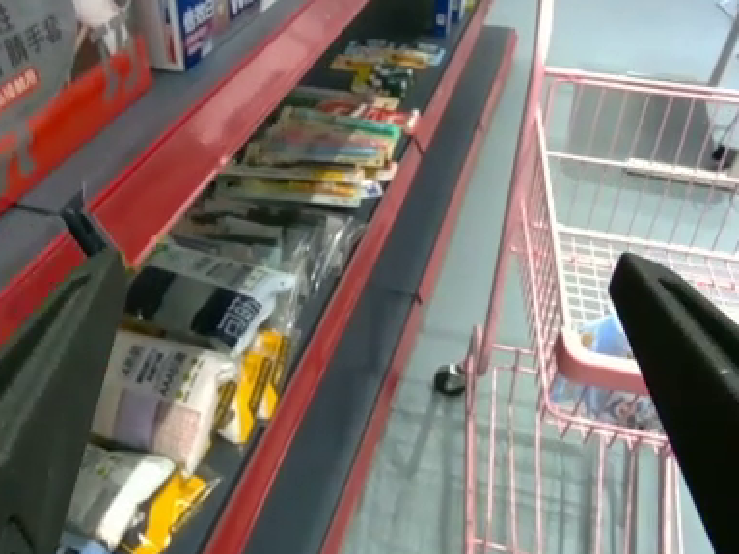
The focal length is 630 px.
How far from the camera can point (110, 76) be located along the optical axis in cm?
35.0

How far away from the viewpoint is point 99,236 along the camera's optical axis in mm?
296

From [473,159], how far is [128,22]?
155.0cm

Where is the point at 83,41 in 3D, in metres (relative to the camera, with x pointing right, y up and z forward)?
(-0.148, 0.121, 0.324)

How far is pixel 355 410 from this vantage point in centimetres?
117.1

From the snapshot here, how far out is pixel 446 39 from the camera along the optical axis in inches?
59.56

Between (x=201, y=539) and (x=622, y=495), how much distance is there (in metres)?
0.904

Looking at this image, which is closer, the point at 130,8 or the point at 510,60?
the point at 130,8

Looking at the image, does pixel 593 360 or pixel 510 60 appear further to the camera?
pixel 510 60

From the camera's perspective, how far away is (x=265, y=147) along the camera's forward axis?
109.3 cm

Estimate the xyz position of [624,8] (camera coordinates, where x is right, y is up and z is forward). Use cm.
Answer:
(116.3, 122.9, 306.1)

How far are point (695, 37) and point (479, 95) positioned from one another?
54.30 inches

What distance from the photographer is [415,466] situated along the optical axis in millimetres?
1230

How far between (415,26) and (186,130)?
1309 millimetres

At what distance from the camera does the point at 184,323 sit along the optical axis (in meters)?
0.688

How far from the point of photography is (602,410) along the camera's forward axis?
0.577m

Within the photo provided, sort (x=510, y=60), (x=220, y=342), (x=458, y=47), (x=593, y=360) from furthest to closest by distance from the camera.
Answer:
1. (x=510, y=60)
2. (x=458, y=47)
3. (x=220, y=342)
4. (x=593, y=360)

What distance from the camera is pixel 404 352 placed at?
52.75 inches

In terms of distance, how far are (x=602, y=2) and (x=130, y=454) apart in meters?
3.141

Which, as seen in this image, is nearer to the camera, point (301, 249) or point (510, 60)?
point (301, 249)

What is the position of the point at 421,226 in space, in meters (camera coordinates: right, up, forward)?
(0.124, 0.119, 1.581)

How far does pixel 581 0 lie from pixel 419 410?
2499 mm

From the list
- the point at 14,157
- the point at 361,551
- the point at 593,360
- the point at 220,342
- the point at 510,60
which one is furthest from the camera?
the point at 510,60
